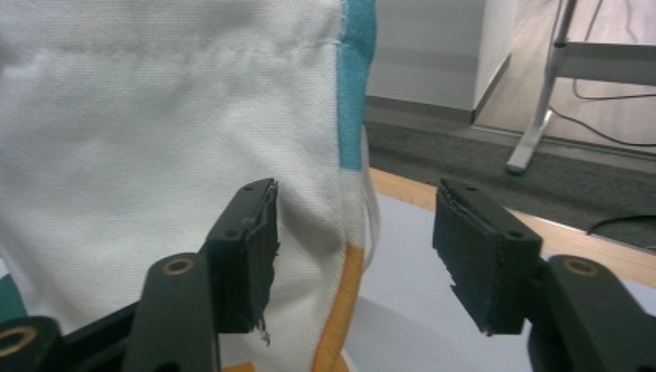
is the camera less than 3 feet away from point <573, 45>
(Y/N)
N

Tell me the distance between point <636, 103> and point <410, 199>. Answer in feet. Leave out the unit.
6.2

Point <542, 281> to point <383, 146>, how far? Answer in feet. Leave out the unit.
5.3

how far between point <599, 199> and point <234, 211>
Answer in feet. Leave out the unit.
5.0

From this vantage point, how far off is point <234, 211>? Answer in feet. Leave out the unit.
0.3

